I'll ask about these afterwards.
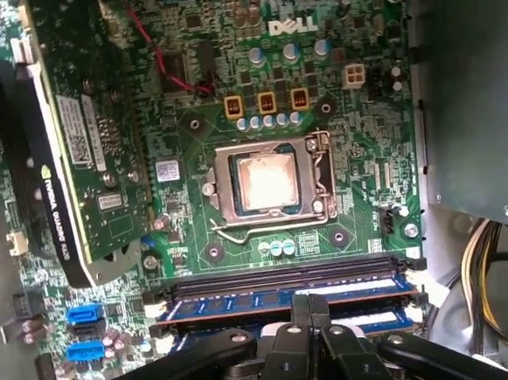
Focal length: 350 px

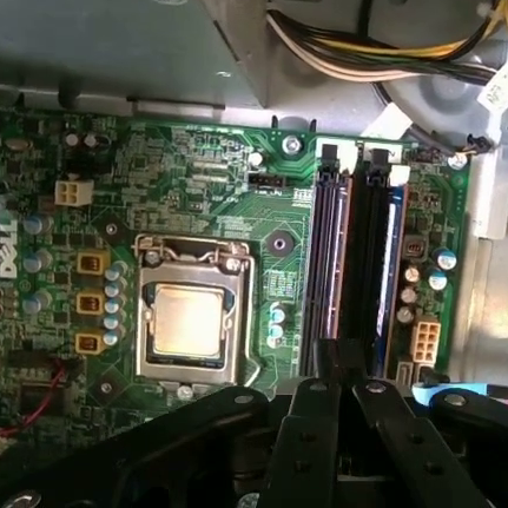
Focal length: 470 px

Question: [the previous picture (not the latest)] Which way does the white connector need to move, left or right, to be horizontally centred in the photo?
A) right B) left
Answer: B) left

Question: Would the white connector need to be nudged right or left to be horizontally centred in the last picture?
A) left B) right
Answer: B) right

